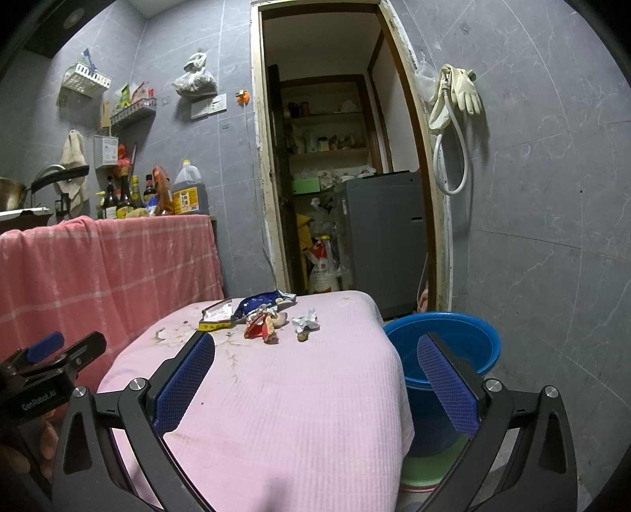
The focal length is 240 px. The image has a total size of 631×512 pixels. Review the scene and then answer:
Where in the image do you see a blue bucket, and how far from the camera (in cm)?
(469, 335), 45.8 cm

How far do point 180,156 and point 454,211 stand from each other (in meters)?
1.215

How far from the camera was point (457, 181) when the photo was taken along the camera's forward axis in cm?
86.7

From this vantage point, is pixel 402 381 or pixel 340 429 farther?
pixel 402 381

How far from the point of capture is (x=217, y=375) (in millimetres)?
256

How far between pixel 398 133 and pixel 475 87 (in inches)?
41.72

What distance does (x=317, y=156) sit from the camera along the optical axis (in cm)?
209.5

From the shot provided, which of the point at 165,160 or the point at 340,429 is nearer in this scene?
the point at 340,429

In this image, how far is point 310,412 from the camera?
19.9 cm

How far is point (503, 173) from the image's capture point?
59.8 cm

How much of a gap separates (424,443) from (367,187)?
3.911ft

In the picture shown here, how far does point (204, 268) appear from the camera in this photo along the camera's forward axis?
0.771m

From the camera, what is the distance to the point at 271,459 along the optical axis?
14.3cm

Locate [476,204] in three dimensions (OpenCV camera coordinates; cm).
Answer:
(67.0, -23.8, 80.8)

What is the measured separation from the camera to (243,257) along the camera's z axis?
95.7cm

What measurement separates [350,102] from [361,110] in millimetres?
132

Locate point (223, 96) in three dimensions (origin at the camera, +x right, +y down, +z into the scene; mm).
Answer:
(-391, -726, 821)

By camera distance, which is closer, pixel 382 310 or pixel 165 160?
pixel 165 160
